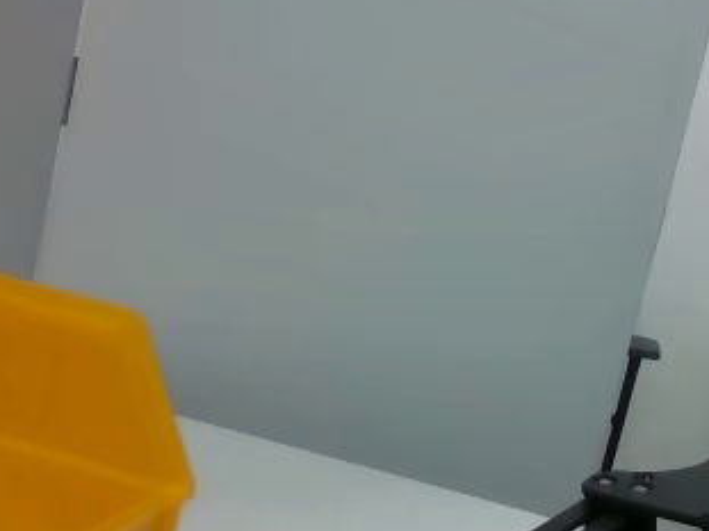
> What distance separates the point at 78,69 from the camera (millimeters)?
around 891 millimeters
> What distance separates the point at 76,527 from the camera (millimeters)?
around 519 millimeters
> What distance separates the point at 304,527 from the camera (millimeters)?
around 697 millimeters
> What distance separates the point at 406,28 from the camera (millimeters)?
around 888 millimeters
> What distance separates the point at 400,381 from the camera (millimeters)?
around 917 millimeters
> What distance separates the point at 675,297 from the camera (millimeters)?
around 2599 millimeters
